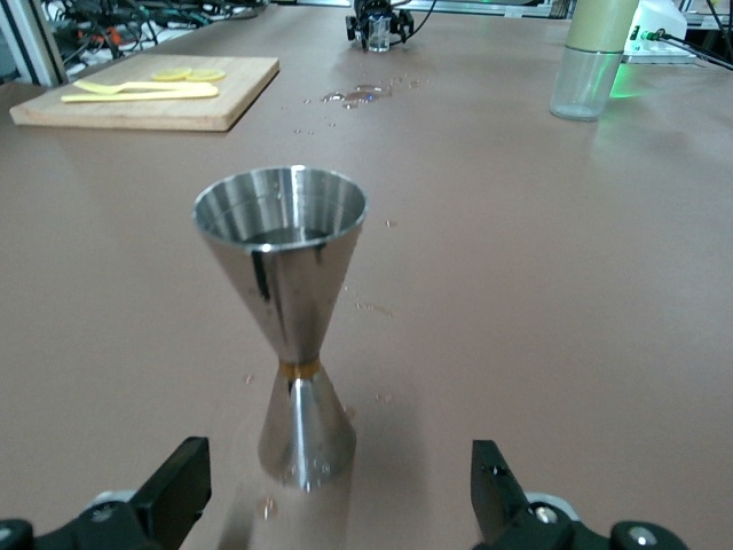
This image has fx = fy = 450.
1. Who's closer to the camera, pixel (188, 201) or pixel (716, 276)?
pixel (716, 276)
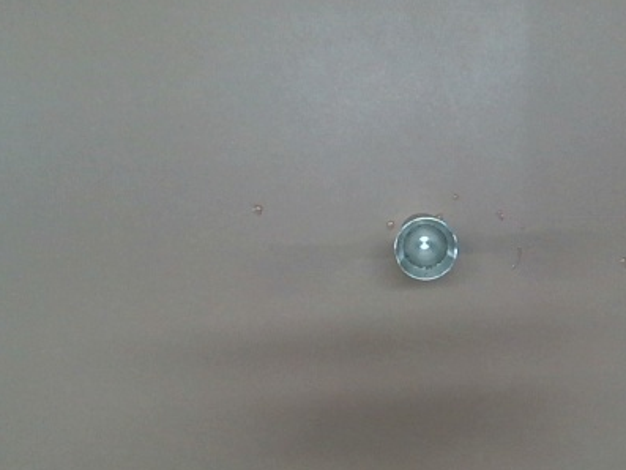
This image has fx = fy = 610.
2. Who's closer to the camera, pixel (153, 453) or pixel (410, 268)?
pixel (410, 268)
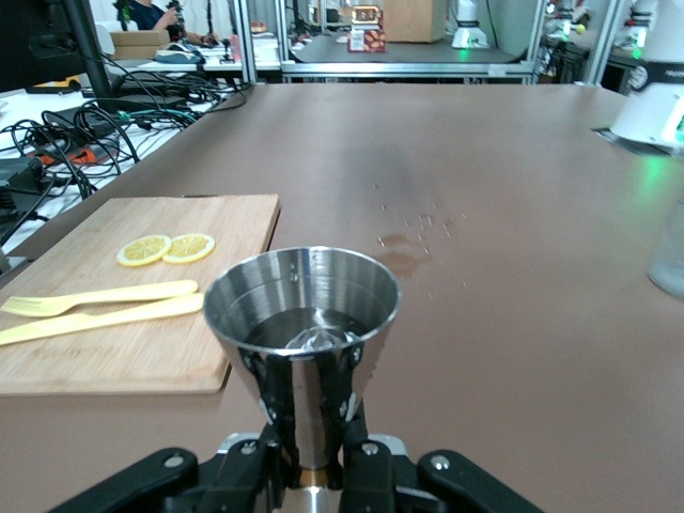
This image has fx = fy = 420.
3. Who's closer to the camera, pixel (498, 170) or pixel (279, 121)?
pixel (498, 170)
